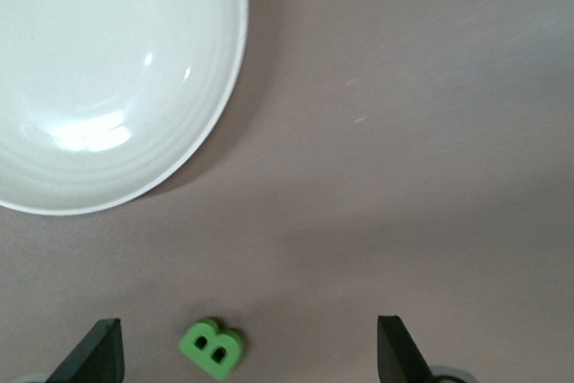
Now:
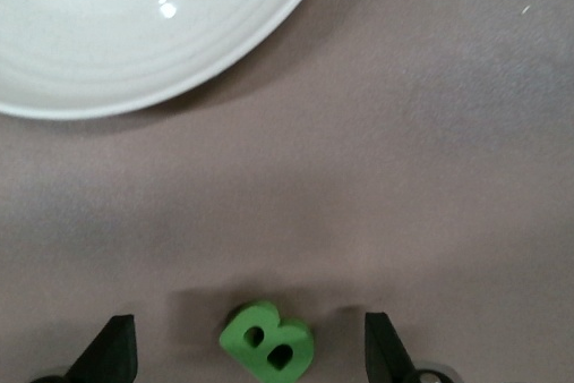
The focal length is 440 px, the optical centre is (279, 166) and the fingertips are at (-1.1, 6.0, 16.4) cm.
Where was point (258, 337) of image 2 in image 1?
[203, 343]
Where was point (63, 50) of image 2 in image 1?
[63, 162]
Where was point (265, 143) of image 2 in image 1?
[200, 215]
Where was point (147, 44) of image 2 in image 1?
[118, 155]
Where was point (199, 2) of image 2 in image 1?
[150, 126]
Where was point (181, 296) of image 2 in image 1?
[152, 319]
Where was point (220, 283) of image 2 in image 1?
[178, 309]
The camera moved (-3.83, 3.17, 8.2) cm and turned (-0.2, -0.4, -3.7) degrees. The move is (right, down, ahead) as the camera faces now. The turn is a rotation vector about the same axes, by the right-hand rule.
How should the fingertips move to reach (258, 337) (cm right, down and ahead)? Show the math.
Same point in image 1: (203, 343)
Lens distortion: small
Without the rotation = (203, 343) rotated by (0.2, 0.4, 3.7) degrees = (195, 336)
Parallax in x = 195 - 258 = -63 px
Pixels from centre = 195 - 279 = -84 px
Depth = (focal length * move right - pixels from centre * move ahead) / parallax = (440 * (-3.83) - (-84) * 8.2) / (-63) = (-1685.2 - (-688.8)) / (-63) = -996.4 / (-63) = 15.8 cm
Right of the camera = (x - centre x) * depth / focal length = (258 - 279) * 15.8 / 440 = -0.8 cm
Down from the camera = (y - centre y) * depth / focal length = (337 - 166) * 15.8 / 440 = 6.1 cm
Offset = (right, down, depth) - fingertips = (-0.8, 6.1, 15.8) - (-1.1, 6.0, 16.4) = (0.3, 0.1, -0.6) cm
Would closing now pinch that exact spot? yes
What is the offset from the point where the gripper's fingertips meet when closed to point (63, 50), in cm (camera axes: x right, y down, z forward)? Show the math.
Same point in image 1: (63, 162)
Lens distortion: small
Without the rotation = (63, 162) rotated by (0.2, 0.4, 3.7) degrees = (68, 147)
Parallax in y = 147 - 50 = 97 px
Pixels from centre = 147 - 166 = -19 px
Depth = (focal length * move down - pixels from centre * move ahead) / parallax = (440 * 3.17 - (-19) * 8.2) / 97 = (1394.8 - (-155.8)) / 97 = 1550.6 / 97 = 16.0 cm
Right of the camera = (x - centre x) * depth / focal length = (63 - 279) * 16.0 / 440 = -7.9 cm
Down from the camera = (y - centre y) * depth / focal length = (50 - 166) * 16.0 / 440 = -4.2 cm
Offset = (right, down, depth) - fingertips = (-7.9, -4.2, 16.0) - (-1.1, 6.0, 16.4) = (-6.8, -10.2, -0.4) cm
Would closing now pinch that exact spot? no
